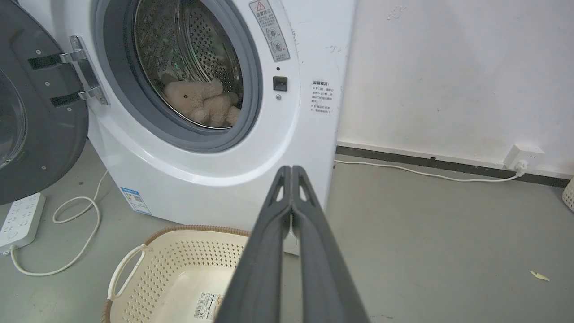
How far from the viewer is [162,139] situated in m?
0.499

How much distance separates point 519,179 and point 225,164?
44.48 inches

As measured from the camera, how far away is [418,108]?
0.789 m

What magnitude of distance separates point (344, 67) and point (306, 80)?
5.5 cm

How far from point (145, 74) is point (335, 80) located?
457mm

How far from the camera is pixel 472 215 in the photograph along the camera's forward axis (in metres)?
0.712

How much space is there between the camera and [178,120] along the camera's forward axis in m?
0.540

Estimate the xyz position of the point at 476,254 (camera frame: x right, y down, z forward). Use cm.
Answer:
(55.1, 27.7, 60.5)

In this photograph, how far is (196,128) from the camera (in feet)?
1.781

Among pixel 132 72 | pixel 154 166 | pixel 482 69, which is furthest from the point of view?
pixel 482 69

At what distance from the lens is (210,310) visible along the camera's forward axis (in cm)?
49.8

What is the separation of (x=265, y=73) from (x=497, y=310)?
750 millimetres

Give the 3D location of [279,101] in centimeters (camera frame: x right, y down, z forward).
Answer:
(-0.9, -9.4, 35.9)

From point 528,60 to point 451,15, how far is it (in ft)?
0.915

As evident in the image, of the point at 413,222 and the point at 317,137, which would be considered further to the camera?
the point at 413,222

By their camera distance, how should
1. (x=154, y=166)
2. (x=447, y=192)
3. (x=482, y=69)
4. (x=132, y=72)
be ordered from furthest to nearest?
(x=447, y=192), (x=482, y=69), (x=154, y=166), (x=132, y=72)

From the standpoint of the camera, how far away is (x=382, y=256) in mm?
613

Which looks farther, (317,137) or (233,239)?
(233,239)

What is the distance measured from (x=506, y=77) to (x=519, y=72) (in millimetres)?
35

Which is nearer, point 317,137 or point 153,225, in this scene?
point 317,137

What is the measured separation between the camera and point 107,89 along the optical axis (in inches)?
17.99

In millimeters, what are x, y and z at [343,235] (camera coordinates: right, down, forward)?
(180, 237, 668)

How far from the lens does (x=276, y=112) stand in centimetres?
37.3
